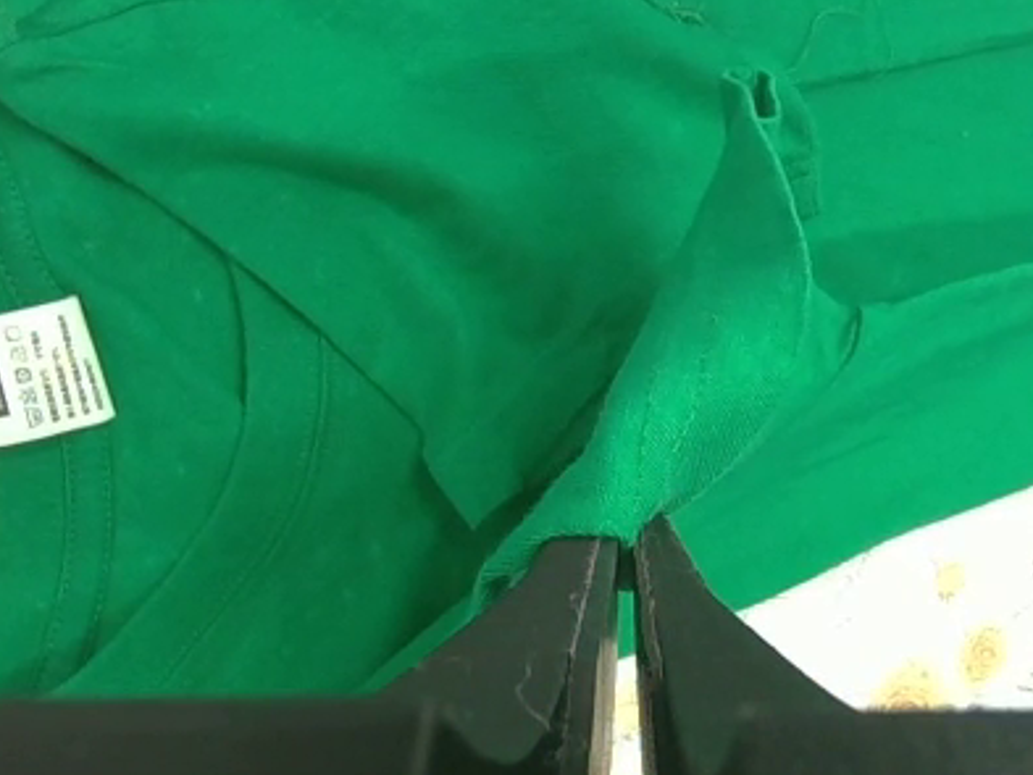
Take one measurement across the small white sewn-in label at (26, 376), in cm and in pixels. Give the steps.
Physical size: about 2.9 cm
Endpoints: (10, 314), (42, 436)
Apparent size = sqrt((42 - 10)^2 + (436 - 314)^2) = 126 px
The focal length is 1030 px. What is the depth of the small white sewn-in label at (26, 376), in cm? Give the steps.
Distance from the camera = focal length * physical size / apparent size = 1030 * 2.9 / 126 = 23.7 cm
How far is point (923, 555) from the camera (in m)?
0.380
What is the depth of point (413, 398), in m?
0.278
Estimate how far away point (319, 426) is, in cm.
26.9
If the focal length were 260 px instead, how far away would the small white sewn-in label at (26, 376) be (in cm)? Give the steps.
Distance from the camera = focal length * physical size / apparent size = 260 * 2.9 / 126 = 6.0 cm
